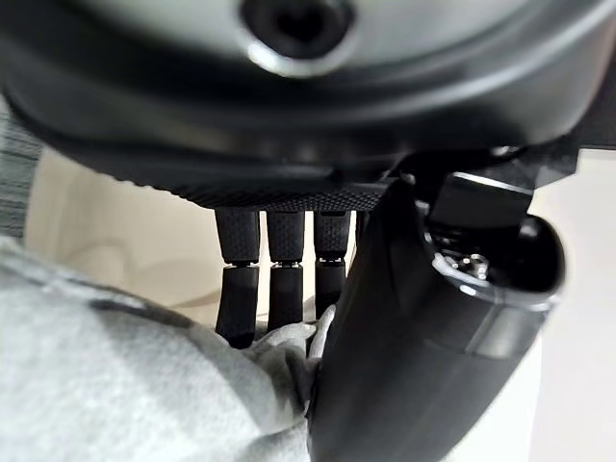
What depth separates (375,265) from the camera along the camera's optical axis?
6.4cm

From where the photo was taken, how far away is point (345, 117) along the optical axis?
0.157 ft

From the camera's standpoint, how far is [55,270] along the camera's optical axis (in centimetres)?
5.5

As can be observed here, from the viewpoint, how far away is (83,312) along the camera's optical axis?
0.169 ft

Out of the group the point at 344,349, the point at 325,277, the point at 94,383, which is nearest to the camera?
the point at 94,383

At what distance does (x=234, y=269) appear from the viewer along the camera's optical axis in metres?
0.148

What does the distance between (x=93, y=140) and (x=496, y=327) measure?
0.263 ft

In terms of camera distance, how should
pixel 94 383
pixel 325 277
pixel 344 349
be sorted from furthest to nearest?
pixel 325 277 → pixel 344 349 → pixel 94 383

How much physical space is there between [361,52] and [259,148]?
0.023m

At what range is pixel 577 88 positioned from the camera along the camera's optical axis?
0.048 metres

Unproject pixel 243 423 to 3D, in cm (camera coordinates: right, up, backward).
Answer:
(-1.9, -4.5, -7.3)

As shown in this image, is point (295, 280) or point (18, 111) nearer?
point (18, 111)

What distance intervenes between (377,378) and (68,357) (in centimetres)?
5.9

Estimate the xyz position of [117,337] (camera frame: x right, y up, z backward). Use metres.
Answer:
(-0.037, -0.017, -0.054)

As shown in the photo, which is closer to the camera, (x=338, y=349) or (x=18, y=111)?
(x=18, y=111)

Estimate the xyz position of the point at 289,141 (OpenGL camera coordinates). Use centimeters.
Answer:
(-0.6, 1.8, -5.2)

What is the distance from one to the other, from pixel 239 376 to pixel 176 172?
2.04 inches

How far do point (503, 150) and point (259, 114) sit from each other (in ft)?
0.159

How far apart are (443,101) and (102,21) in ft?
0.160

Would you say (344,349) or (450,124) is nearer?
(450,124)

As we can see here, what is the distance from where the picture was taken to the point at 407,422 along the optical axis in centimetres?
6.9

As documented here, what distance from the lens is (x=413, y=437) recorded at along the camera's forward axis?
0.072 m

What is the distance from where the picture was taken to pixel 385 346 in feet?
0.209
